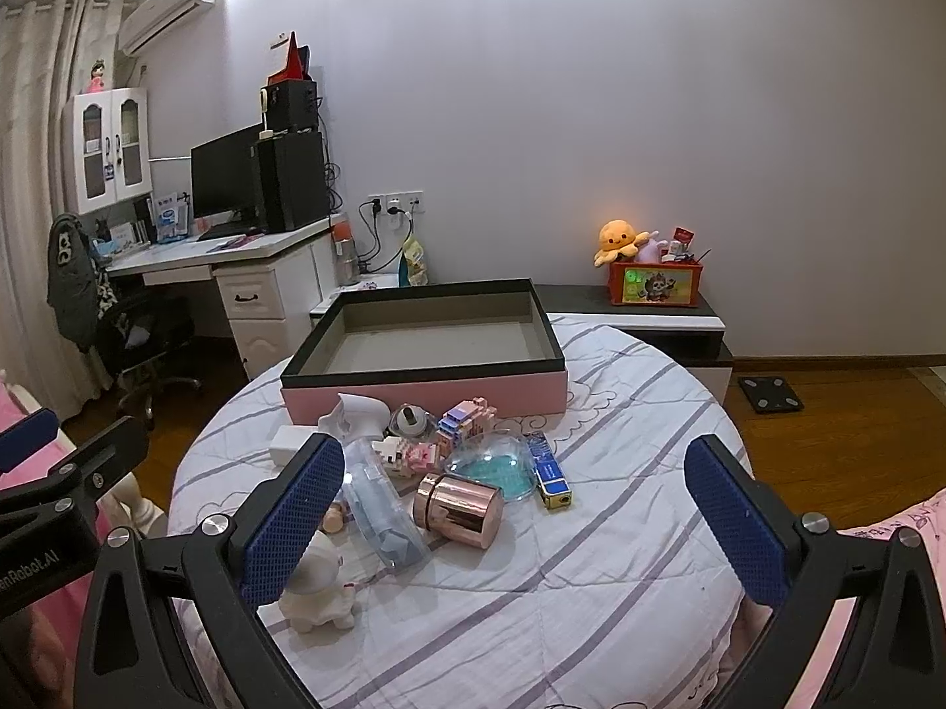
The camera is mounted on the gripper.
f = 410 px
(1) In standard pixel coordinates, does the yellow plush have a larger x-coordinate than the rose-gold canister?
A: no
B: yes
Solution: B
(2) If I pad the canvas so the orange box at column 664, row 283 ends up centred, which side needs no padding, right or left?
A: left
B: right
Solution: A
(3) At a constant speed, which of the yellow plush or the rose-gold canister would the camera reach later if heading straight for it?
A: the rose-gold canister
B: the yellow plush
Solution: B
(4) Would the rose-gold canister have a bigger row number than the yellow plush in an image array where row 0 is the top?
A: no
B: yes
Solution: B
(5) If the yellow plush gets towed away from the middle of the image, which side goes last, right or left?
A: left
B: right
Solution: A
